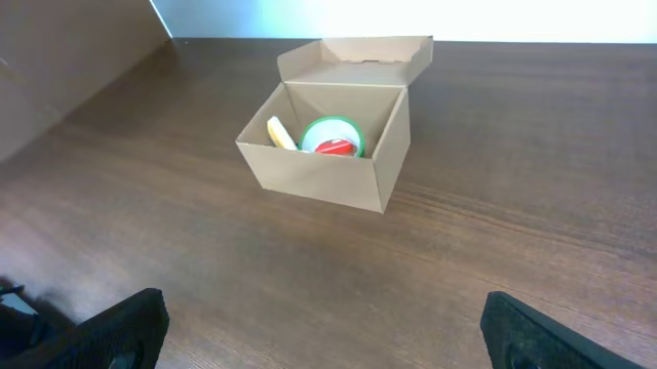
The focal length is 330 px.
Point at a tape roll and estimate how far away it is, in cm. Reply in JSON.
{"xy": [334, 127], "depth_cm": 46.6}
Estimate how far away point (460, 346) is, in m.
0.311
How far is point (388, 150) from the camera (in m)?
0.400
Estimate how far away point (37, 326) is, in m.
0.397
